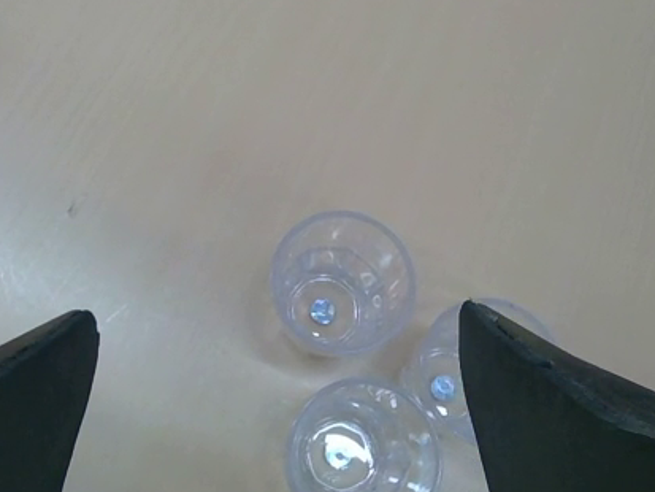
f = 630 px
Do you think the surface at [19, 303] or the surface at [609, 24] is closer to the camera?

surface at [19, 303]

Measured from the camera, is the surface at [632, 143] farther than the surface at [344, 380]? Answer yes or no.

yes

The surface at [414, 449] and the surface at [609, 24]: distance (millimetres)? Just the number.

308

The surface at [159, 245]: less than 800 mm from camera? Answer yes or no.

yes

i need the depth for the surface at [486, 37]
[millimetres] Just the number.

407

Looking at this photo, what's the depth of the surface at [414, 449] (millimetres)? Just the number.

318

